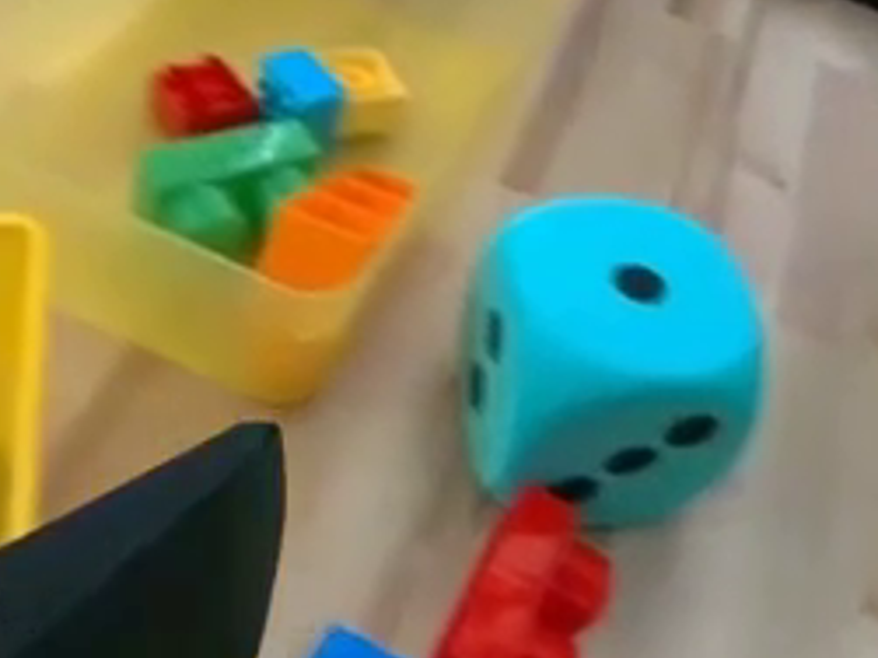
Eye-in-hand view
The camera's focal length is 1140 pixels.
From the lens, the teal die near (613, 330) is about 0.33 meters away.
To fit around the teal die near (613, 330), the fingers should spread 0.09 meters.
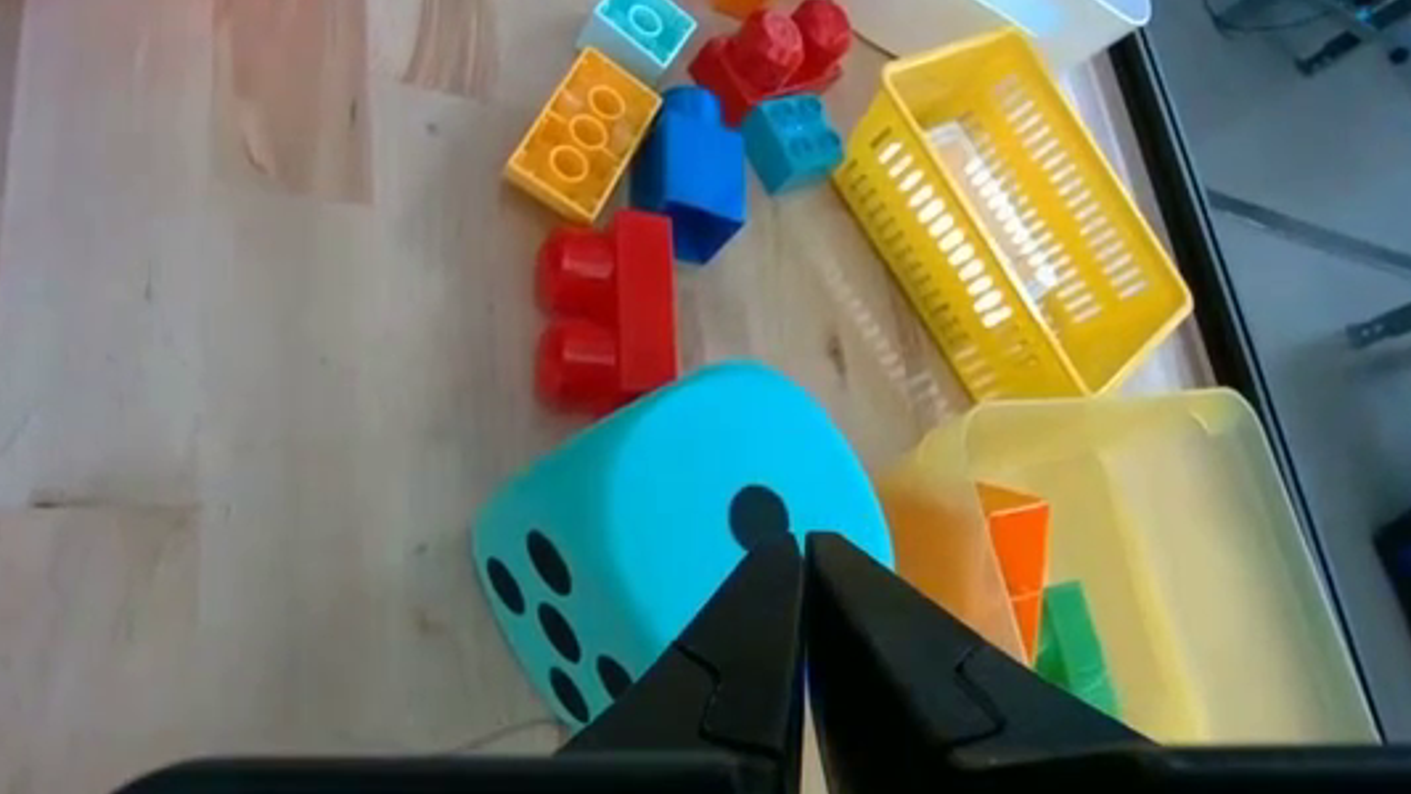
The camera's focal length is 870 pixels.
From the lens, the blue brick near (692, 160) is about 0.30 meters away.
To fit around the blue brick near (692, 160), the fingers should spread 0.04 meters.
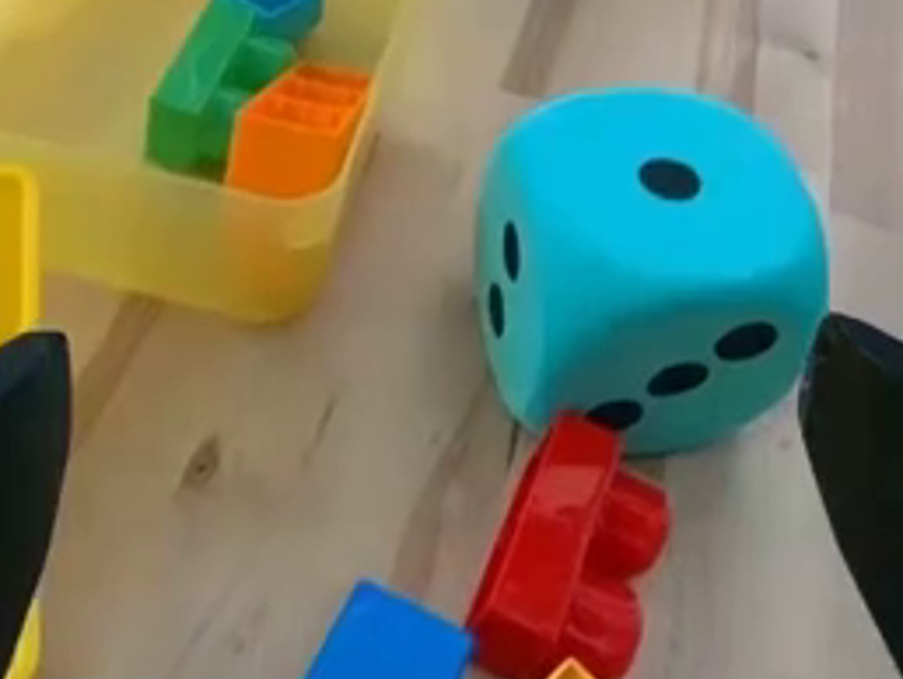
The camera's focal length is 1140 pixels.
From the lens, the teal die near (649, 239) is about 0.29 meters away.
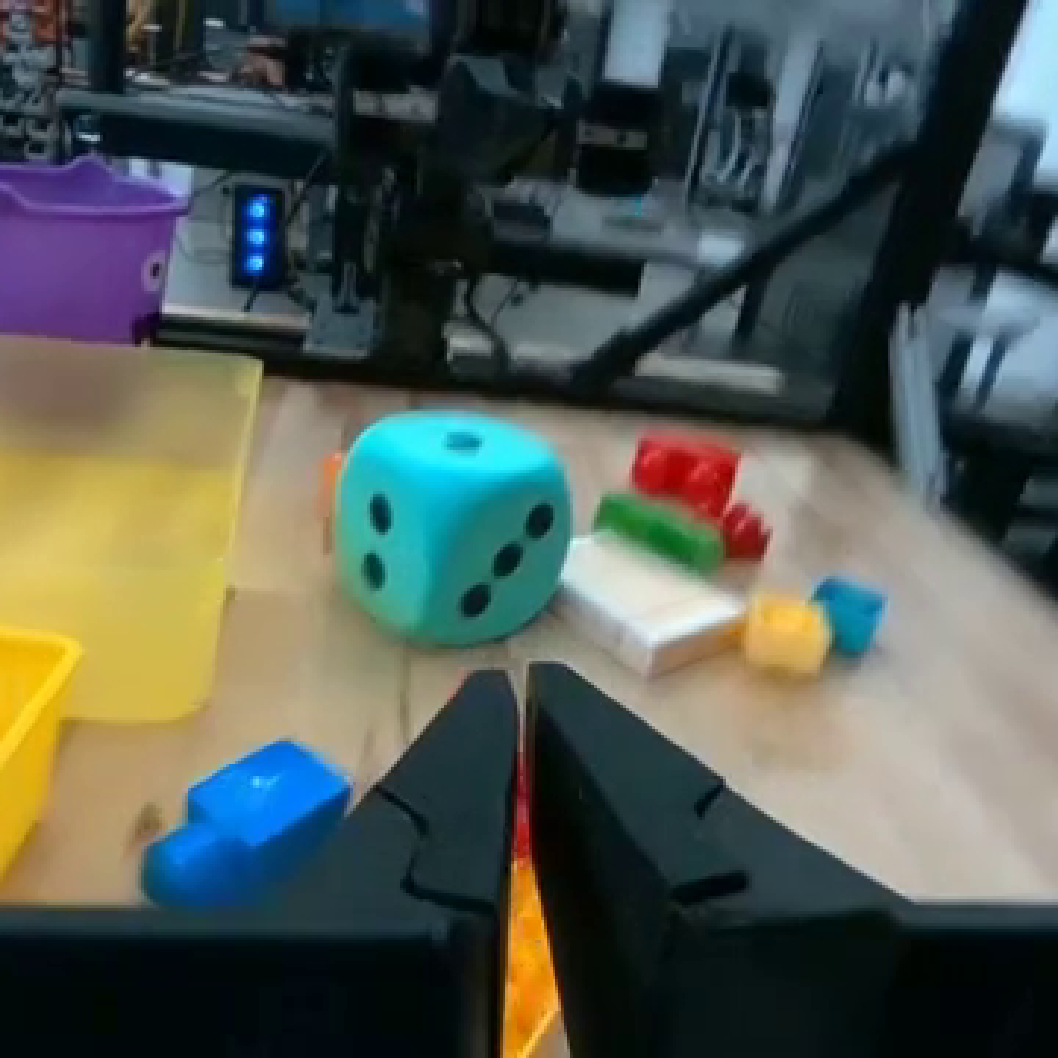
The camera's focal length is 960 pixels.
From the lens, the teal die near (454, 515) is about 0.38 meters away.
